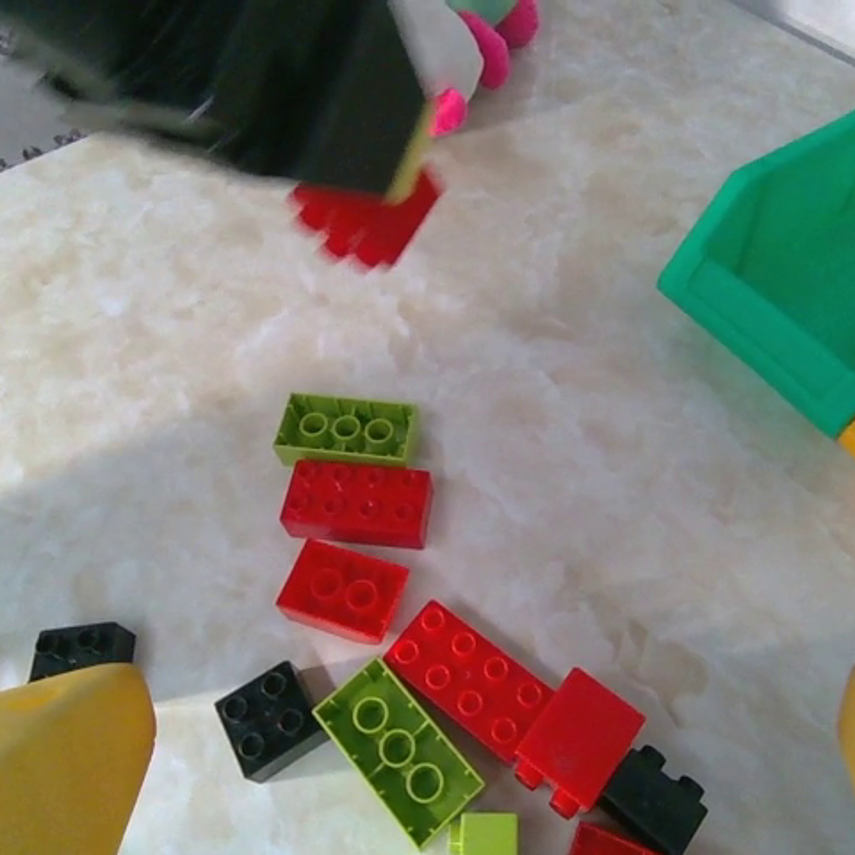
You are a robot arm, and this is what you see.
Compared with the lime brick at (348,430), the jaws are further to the right in the image.
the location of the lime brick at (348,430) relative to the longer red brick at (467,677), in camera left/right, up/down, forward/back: 2 in left, 4 in up and 3 in forward
